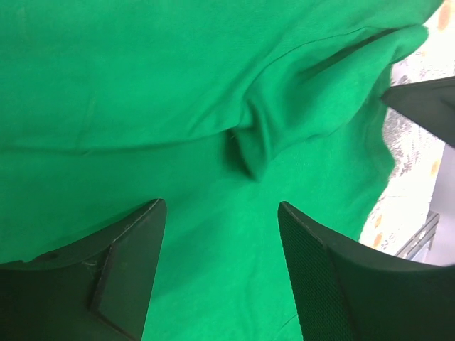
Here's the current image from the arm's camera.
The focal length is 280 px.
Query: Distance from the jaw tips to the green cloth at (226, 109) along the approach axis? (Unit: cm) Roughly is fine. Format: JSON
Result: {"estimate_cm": 4}
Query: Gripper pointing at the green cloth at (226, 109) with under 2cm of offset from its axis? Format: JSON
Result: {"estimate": false}
